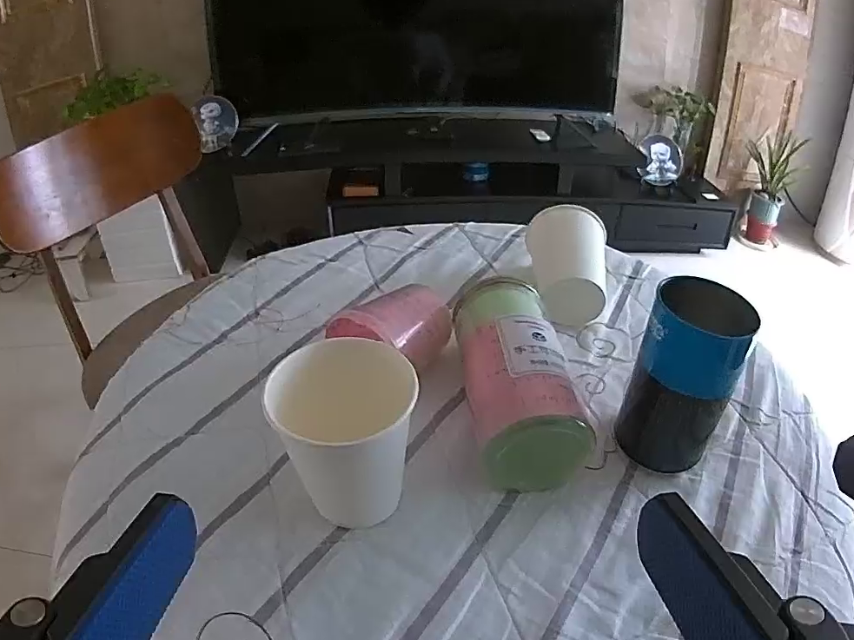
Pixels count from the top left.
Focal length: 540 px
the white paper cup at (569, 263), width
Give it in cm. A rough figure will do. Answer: 6 cm
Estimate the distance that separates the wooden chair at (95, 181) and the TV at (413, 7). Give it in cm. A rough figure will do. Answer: 122 cm
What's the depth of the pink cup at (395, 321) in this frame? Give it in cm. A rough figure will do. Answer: 35 cm
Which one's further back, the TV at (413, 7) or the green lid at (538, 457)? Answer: the TV
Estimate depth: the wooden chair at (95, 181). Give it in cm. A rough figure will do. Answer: 81 cm
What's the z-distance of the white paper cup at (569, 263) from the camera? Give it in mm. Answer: 409 mm
